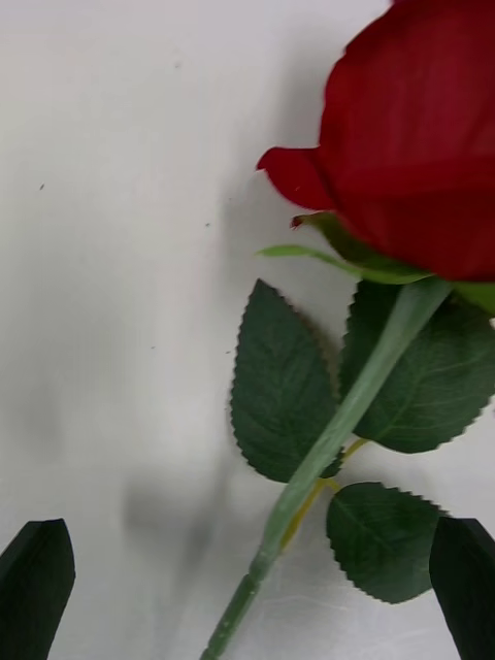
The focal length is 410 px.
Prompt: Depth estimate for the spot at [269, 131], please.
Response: Approx. 11 cm.

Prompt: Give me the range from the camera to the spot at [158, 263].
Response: Approx. 11 cm.

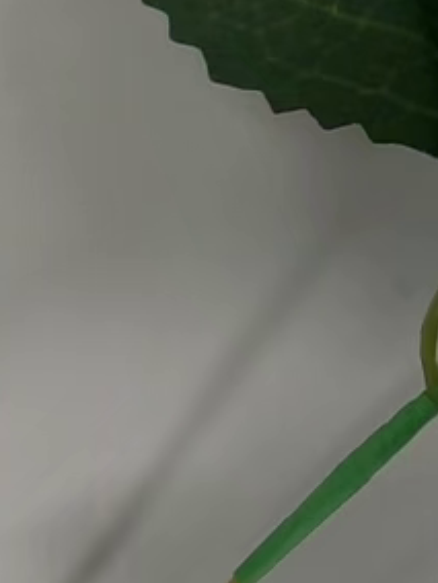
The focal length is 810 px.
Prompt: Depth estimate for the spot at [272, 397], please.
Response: Approx. 14 cm.

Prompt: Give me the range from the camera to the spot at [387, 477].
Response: Approx. 15 cm.

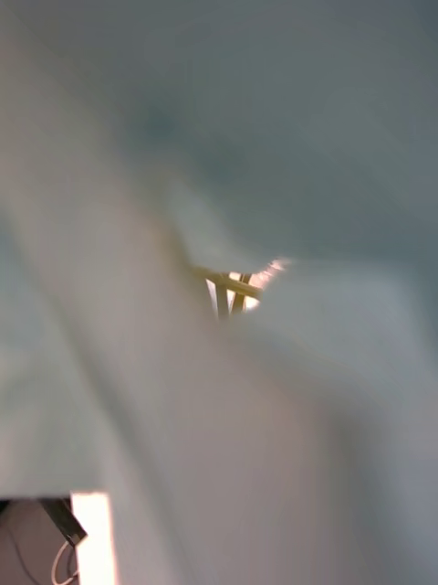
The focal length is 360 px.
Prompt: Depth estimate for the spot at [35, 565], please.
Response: Approx. 170 cm.

